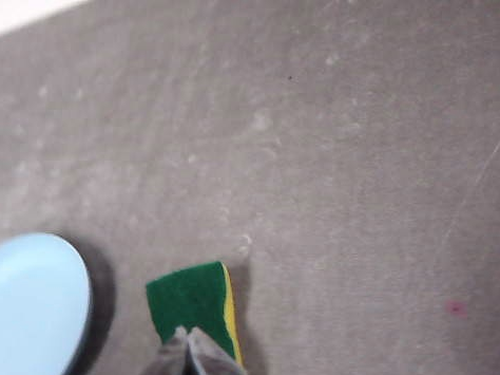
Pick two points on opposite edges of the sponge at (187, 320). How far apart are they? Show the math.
Actual span ≈ 6.6 cm
Endpoints: (154, 327), (236, 312)
Span in the image = √((236 - 154)² + (327 - 312)²) = 83 px
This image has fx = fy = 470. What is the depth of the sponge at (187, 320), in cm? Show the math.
Distance from the camera = focal length × actual span / span in the image = 470 × 6.6 / 83 = 37.4 cm
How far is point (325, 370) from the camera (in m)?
0.323
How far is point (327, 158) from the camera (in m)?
0.403
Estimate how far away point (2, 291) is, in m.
0.501
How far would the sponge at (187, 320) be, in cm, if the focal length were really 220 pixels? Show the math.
Distance from the camera = focal length × actual span / span in the image = 220 × 6.6 / 83 = 17.5 cm
